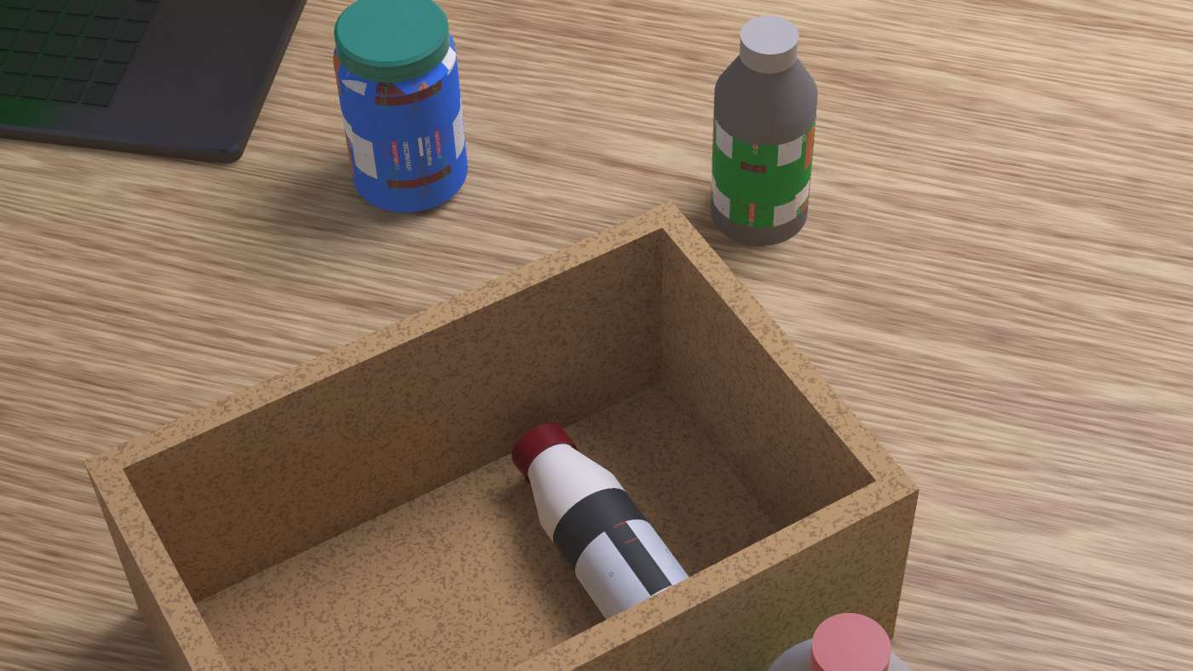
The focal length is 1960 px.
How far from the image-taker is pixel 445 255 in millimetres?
1090

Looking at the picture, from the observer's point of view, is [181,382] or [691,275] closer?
[691,275]

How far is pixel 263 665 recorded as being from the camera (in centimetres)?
92.0

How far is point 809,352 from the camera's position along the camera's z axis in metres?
1.039

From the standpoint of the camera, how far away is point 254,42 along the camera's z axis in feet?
3.907

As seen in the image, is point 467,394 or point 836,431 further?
point 467,394

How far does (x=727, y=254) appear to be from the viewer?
1086mm

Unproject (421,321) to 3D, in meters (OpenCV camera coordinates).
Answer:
(-0.080, -0.006, 0.901)

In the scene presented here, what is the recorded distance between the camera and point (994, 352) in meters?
1.036

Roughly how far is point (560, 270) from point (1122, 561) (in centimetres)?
30.7

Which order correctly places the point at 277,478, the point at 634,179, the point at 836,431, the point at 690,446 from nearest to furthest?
the point at 836,431 → the point at 277,478 → the point at 690,446 → the point at 634,179

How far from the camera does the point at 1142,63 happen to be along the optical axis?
1.179 m

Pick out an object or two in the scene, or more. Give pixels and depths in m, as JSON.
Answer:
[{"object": "bottle", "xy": [594, 523], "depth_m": 0.917}]

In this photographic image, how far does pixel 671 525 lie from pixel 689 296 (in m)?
0.115

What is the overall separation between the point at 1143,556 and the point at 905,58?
14.55 inches

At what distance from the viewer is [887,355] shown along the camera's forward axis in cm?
103.7

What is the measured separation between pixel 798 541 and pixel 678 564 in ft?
0.355

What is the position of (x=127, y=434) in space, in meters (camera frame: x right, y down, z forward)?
(-0.242, 0.051, 1.014)
